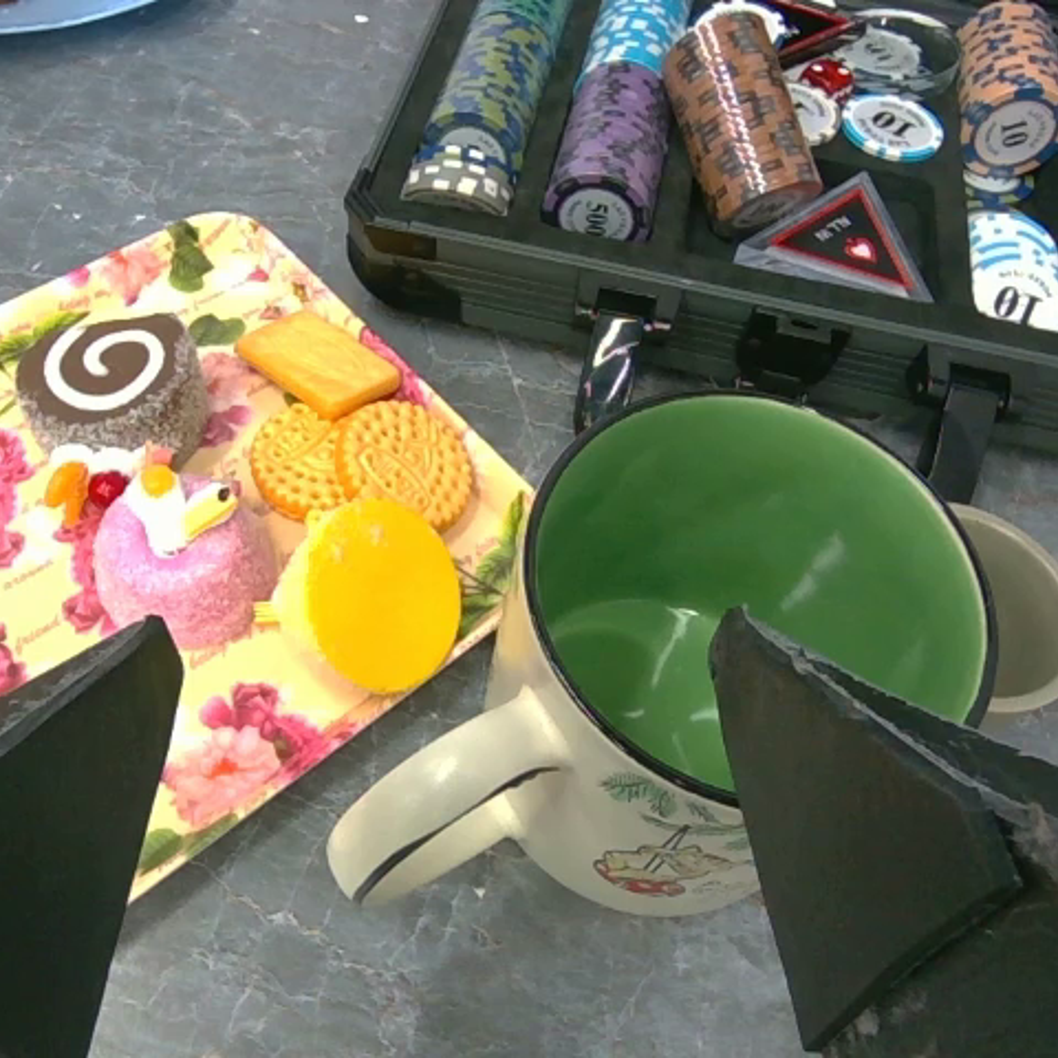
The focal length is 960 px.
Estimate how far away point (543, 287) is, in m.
0.340
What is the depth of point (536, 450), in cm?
35.0
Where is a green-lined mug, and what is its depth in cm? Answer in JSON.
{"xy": [721, 501], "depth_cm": 25.5}
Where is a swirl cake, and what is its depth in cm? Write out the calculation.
Pixel: (111, 380)
Endpoints: (16, 387), (206, 387)
Span in the image = 206 − 16 = 190 px
Actual span ≈ 5.9 cm
Depth = focal length × actual span ÷ span in the image = 960 × 5.9 ÷ 190 = 29.8 cm
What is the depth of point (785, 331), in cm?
32.2
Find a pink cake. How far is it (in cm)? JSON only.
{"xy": [201, 585], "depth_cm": 28.0}
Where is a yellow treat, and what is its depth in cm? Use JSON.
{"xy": [305, 353], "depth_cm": 34.2}
